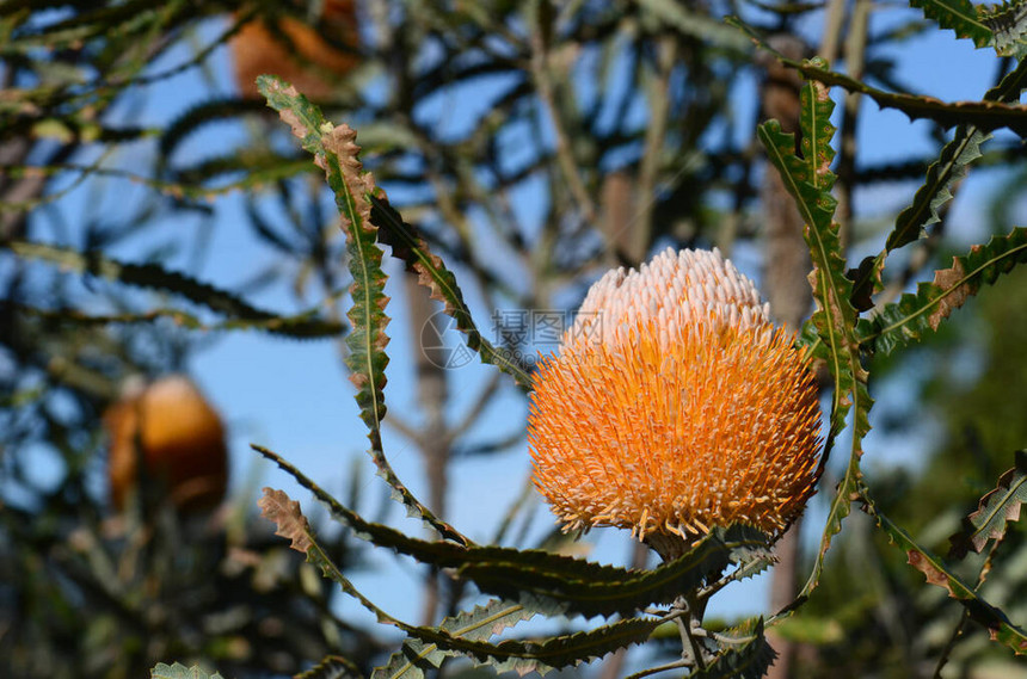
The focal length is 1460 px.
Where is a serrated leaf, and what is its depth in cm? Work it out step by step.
Pixel: (829, 289)
Edge pixels: (810, 65), (815, 585)
Span in the image = √((815 - 810)² + (585 - 65)²) = 520 px
True span ≈ 16.5 cm
Depth = focal length × true span / span in the image = 1460 × 16.5 / 520 = 46.3 cm
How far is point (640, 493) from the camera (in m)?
0.478
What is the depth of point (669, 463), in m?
0.475
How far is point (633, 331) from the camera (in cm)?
49.1
